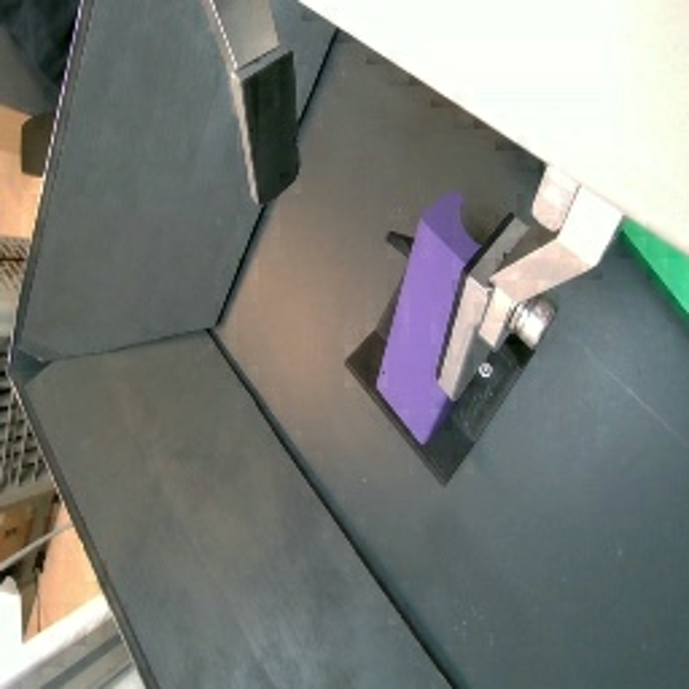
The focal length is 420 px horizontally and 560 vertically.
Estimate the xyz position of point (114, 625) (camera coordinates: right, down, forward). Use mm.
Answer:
(-240, 228, 450)

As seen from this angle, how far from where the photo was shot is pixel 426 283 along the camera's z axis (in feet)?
0.892

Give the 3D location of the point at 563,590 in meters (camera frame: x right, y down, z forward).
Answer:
(0.184, 0.150, 0.336)

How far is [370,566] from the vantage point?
16.94 inches

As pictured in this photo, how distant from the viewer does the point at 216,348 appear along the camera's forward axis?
1.696ft

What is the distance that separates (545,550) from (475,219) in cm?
21.4

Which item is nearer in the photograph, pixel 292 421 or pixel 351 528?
pixel 351 528

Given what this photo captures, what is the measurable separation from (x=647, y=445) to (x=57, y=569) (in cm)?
293.3

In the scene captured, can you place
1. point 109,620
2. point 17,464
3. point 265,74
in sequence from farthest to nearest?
1. point 17,464
2. point 109,620
3. point 265,74

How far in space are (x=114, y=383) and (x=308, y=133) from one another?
1.041ft

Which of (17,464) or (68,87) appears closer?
(68,87)

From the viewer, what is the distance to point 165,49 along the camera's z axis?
401 millimetres

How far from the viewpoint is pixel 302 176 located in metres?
0.444

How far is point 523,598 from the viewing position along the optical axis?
1.158 feet

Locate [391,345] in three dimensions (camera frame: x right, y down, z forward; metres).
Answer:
(0.043, 0.001, 0.331)

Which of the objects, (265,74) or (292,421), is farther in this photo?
(292,421)

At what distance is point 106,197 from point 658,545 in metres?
0.554

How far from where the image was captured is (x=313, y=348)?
451 mm

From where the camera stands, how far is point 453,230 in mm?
252

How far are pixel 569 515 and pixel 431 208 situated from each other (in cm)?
22.0

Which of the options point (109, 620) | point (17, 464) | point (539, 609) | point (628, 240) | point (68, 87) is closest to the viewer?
point (628, 240)

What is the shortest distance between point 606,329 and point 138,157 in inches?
17.71

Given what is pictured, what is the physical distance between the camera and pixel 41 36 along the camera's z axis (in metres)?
1.528
